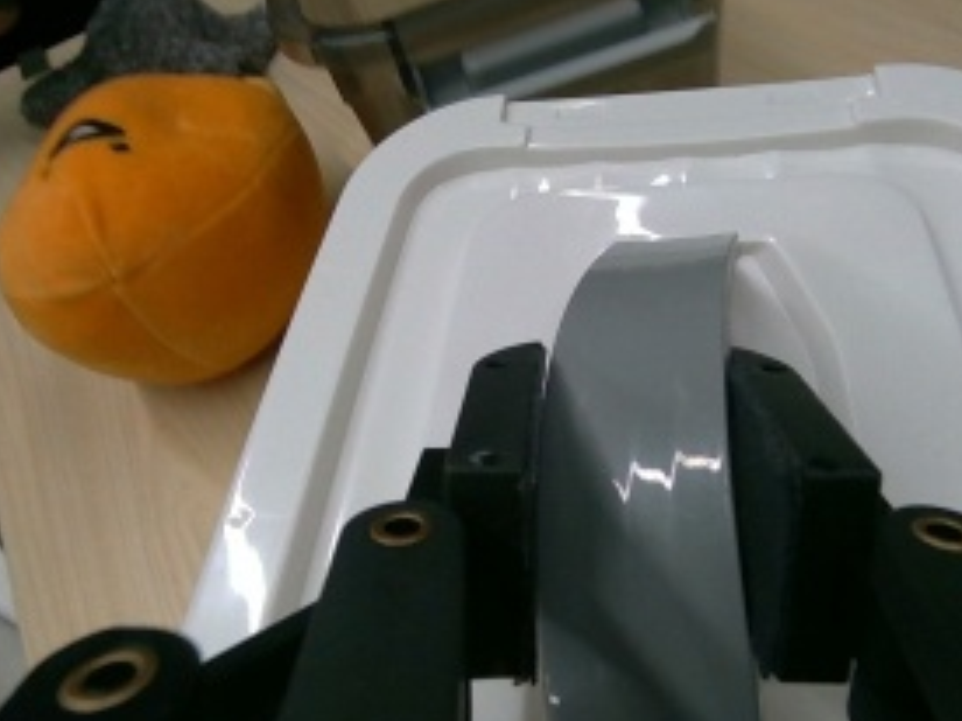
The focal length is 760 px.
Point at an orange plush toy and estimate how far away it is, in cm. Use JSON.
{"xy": [159, 232], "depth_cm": 25.4}
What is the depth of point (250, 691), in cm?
6.4
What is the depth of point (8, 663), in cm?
35.0
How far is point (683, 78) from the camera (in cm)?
25.1
